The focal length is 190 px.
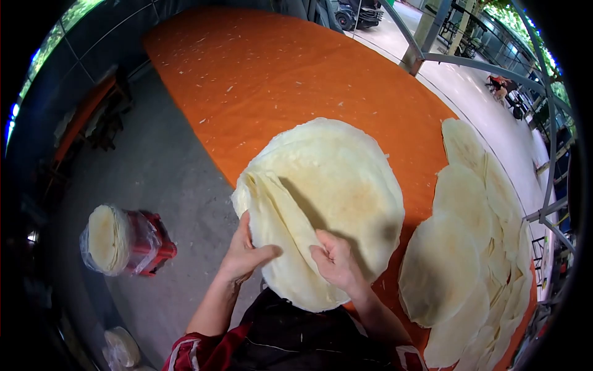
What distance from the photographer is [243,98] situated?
63.5 cm

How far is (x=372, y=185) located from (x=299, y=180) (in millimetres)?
183

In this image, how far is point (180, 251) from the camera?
119.6cm

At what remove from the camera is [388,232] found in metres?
0.39

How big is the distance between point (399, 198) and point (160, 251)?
5.173ft

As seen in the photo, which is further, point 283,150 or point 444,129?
point 444,129

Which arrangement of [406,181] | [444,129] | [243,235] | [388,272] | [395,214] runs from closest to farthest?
[243,235] → [395,214] → [388,272] → [406,181] → [444,129]

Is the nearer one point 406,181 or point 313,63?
point 406,181

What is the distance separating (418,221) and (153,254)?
1487mm

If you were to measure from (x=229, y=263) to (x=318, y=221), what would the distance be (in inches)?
8.71

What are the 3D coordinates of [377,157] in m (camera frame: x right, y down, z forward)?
(0.219, -0.078, 0.461)

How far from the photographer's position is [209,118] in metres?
0.61

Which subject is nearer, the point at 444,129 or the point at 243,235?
the point at 243,235

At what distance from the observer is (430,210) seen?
0.51 meters

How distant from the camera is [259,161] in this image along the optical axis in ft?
1.45

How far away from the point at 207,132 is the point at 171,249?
3.664ft

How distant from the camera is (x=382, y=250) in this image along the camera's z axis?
376mm

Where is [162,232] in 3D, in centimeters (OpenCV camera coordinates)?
(-103.9, 36.2, 121.0)

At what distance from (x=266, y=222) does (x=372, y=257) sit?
25.2 centimetres

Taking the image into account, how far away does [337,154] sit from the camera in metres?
0.45

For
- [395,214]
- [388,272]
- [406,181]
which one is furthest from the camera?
[406,181]

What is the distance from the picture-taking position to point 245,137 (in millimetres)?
568

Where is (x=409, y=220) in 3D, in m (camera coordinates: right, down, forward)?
(0.358, 0.105, 0.504)
